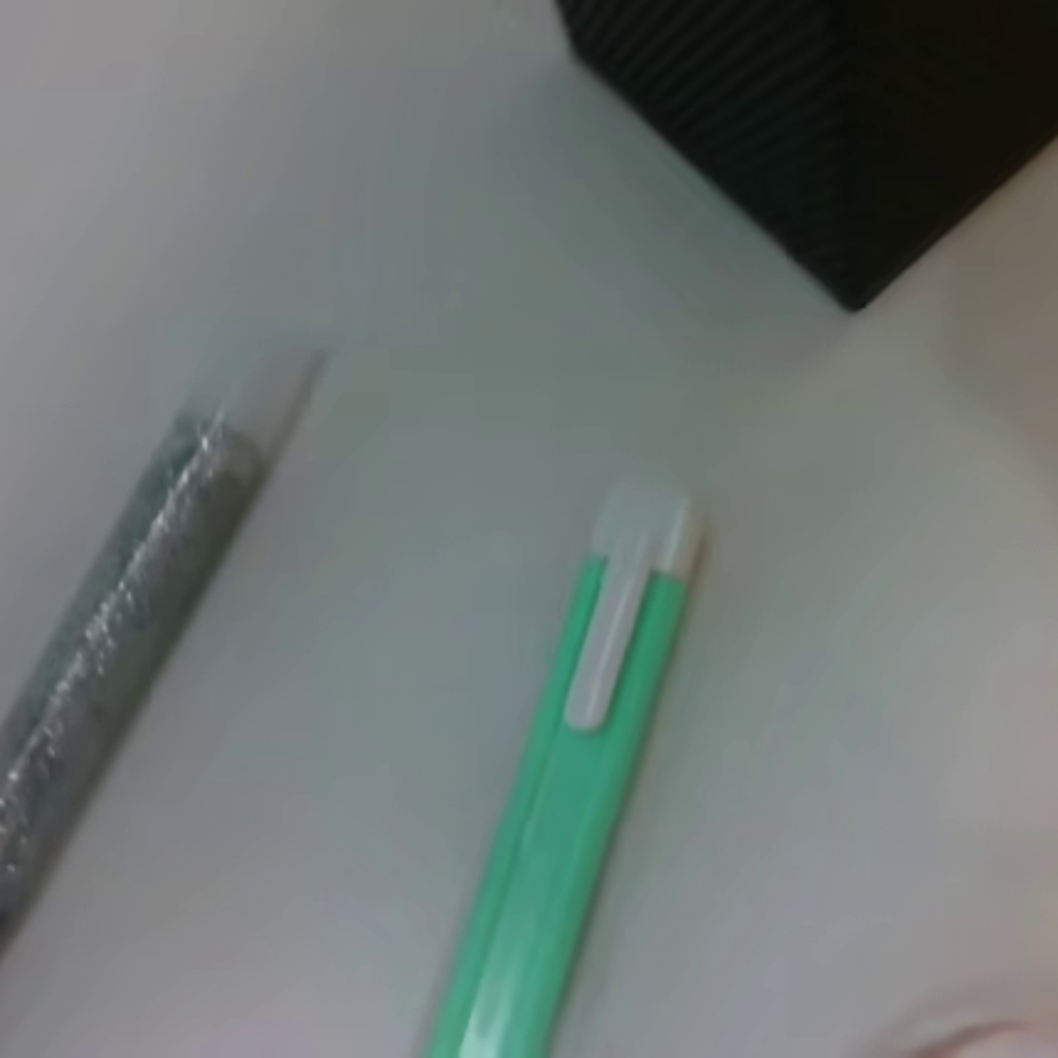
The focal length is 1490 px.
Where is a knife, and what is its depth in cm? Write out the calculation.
Location: (568, 790)
Endpoints: (518, 765), (624, 799)
Size in pixels = sqrt((624 - 518)**2 + (799 - 765)**2) = 111 px
Real size ~ 1.5 cm
Distance from the camera = focal length * real size / size in pixels = 1490 * 1.5 / 111 = 20.1 cm
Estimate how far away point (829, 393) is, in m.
0.232
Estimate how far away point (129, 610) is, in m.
0.230
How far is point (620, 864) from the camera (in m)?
0.211
